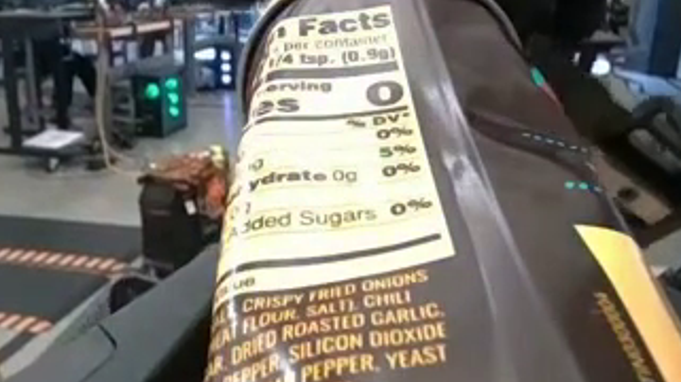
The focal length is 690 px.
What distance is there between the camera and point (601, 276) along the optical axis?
70 mm

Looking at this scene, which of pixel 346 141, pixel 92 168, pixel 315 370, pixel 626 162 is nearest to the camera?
pixel 315 370

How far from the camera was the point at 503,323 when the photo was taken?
0.202 feet

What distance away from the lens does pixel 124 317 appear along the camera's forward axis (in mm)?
79

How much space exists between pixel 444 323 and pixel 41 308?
2694 millimetres

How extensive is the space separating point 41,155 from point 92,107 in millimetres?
708

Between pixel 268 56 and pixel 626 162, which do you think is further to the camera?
pixel 626 162

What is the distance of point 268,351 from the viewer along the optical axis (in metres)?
0.065

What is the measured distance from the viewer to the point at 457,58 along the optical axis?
0.316 feet

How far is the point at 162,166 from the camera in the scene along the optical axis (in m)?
2.914

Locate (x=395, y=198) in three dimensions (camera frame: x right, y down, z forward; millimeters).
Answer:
(6, 1, 76)

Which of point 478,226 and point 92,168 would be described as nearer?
point 478,226

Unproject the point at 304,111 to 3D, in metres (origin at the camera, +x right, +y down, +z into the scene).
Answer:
(-0.005, -0.010, 0.089)

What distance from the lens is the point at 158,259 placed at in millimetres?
2837

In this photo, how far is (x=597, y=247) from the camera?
7.3 cm

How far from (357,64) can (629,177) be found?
0.141m

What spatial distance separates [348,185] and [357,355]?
0.075ft

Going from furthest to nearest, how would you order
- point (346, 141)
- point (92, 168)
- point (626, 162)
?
point (92, 168) > point (626, 162) > point (346, 141)

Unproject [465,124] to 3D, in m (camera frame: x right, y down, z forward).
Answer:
(0.016, -0.008, 0.086)

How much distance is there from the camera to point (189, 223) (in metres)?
2.762

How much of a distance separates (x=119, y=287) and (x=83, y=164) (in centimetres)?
374.3

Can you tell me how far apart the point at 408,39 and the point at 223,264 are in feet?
0.138

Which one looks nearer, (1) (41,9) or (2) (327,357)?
(2) (327,357)
